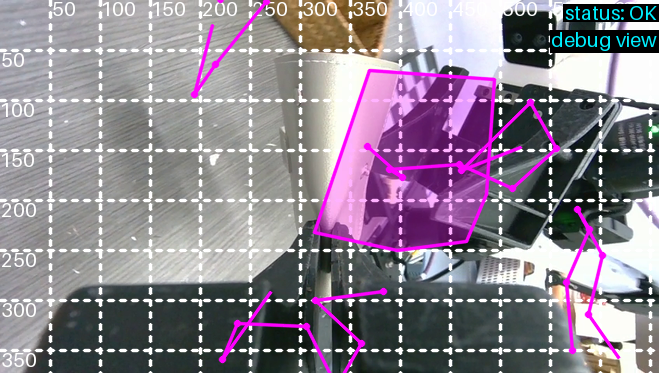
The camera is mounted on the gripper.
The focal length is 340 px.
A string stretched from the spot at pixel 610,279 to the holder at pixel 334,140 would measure 19.6in.
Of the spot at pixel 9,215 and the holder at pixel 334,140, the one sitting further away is the spot at pixel 9,215.
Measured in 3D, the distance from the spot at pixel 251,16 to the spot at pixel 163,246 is 8.5in.
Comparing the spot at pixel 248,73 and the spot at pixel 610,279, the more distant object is the spot at pixel 610,279.
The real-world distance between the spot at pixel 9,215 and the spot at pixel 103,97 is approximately 3.2in.
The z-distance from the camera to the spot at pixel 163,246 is 9.0in.
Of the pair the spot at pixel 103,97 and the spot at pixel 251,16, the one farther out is the spot at pixel 251,16.
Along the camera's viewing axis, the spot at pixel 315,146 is 5.0in out.
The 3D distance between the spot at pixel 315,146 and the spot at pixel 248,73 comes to 8.0in.
